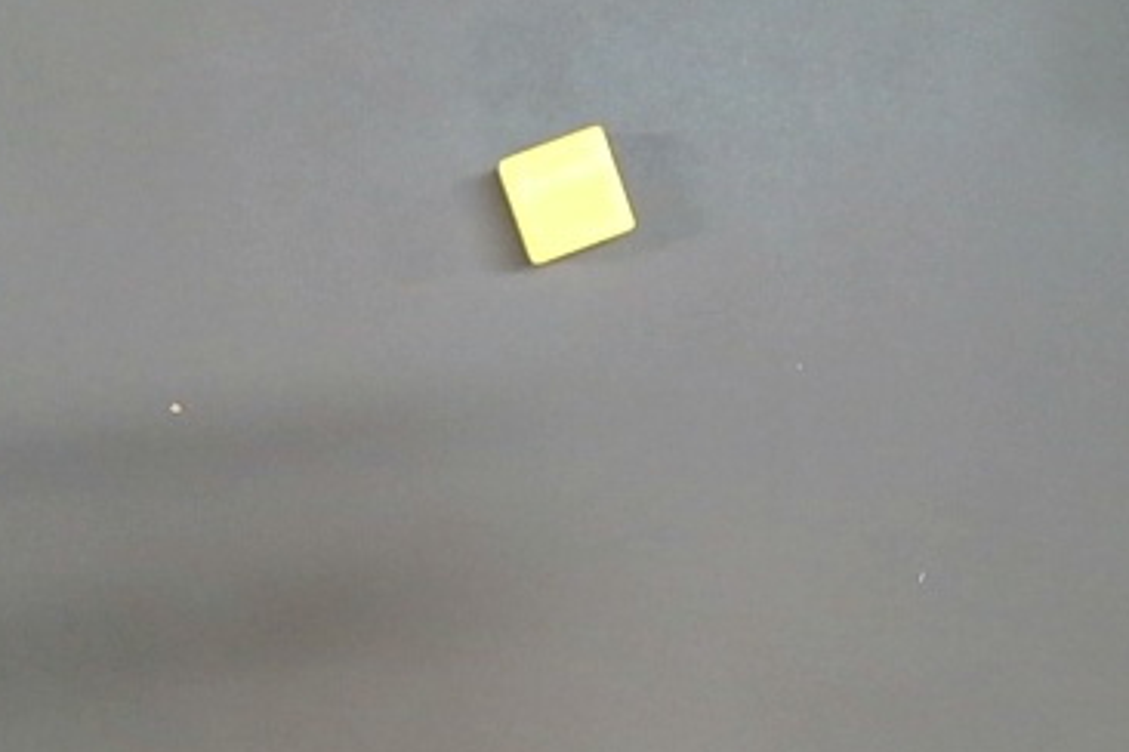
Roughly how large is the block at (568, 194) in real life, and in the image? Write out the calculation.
Physical span: about 5.0 cm
Endpoints: (512, 214), (617, 178)
Apparent span = sqrt((617 - 512)^2 + (214 - 178)^2) = 111 px
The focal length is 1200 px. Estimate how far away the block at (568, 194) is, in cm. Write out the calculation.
Distance = focal length * physical span / apparent span = 1200 * 5.0 / 111 = 54.1 cm
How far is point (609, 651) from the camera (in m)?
0.619
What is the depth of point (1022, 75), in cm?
56.9
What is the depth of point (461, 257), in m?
0.582
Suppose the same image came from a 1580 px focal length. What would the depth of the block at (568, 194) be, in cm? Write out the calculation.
Distance = focal length * physical span / apparent span = 1580 * 5.0 / 111 = 71.2 cm
